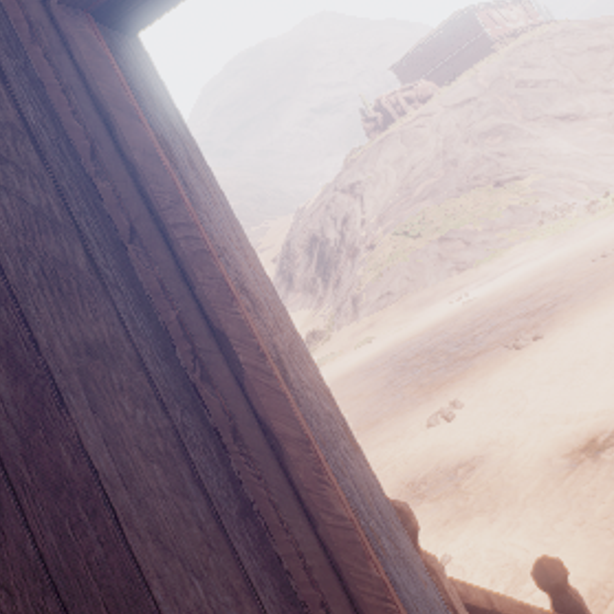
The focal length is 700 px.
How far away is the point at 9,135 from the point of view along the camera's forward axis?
135 cm

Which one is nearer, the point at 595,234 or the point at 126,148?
the point at 126,148

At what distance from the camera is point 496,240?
84.7ft

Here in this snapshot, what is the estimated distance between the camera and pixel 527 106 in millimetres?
32678

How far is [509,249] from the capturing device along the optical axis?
81.7 feet

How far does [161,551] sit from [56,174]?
29.3 inches

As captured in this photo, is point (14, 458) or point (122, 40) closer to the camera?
point (122, 40)

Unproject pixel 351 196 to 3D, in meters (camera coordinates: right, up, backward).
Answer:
(2.19, 6.08, -37.76)

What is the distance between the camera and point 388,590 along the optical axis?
4.09ft

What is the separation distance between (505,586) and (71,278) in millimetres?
5051

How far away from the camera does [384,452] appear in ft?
34.6

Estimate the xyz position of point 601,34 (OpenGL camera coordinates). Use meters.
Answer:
(13.79, 13.09, -33.49)

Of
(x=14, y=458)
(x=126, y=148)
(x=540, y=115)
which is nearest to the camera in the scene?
(x=126, y=148)

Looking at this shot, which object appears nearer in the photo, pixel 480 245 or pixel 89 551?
pixel 89 551

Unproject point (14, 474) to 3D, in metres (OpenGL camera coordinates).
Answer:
(-0.60, -0.33, -1.46)

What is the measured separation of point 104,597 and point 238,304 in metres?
0.66

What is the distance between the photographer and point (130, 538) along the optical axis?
1417mm

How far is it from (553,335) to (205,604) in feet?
37.0

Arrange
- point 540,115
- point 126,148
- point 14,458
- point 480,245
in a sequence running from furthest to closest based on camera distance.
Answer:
point 540,115
point 480,245
point 14,458
point 126,148

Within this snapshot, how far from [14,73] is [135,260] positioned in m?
0.50

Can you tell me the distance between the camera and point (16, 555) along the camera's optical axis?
58.5 inches

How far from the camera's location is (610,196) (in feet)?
87.5

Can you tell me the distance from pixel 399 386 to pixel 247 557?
13.1 metres
